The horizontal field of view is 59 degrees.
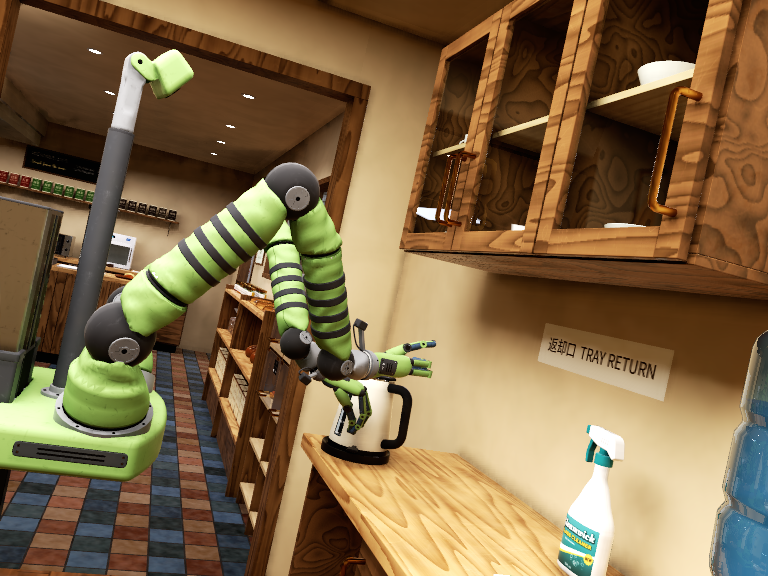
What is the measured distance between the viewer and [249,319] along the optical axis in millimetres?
4932

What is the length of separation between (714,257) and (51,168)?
8614 millimetres

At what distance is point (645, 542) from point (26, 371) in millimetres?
1273

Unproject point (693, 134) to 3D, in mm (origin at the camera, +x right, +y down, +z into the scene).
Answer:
(415, -206, 909)

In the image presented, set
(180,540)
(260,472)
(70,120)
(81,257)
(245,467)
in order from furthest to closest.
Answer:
(70,120) → (245,467) → (260,472) → (180,540) → (81,257)

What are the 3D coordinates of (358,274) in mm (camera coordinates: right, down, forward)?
(-104, -55, 2768)

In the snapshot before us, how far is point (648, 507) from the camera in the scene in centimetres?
128.1

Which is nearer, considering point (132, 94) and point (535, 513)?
point (132, 94)

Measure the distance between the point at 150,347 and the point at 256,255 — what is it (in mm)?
6026

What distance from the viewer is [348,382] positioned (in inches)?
63.02

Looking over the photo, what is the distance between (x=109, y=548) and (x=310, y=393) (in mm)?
1100

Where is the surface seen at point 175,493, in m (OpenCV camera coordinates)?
(-1.122, 1.106, 3.651)

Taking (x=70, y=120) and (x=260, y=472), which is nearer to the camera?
(x=260, y=472)

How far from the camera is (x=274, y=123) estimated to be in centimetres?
541.6

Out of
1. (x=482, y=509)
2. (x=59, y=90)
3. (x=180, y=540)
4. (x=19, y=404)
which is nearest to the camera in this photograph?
(x=19, y=404)

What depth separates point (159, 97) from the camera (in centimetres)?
146.4

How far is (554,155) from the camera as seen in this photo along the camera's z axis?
1.236 m

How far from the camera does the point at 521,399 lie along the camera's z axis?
1.771 meters

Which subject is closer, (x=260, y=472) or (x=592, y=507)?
(x=592, y=507)

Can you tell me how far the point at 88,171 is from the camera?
827.7 cm

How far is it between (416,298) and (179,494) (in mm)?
1929

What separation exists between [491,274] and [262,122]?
152.50 inches

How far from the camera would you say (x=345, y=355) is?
1356mm
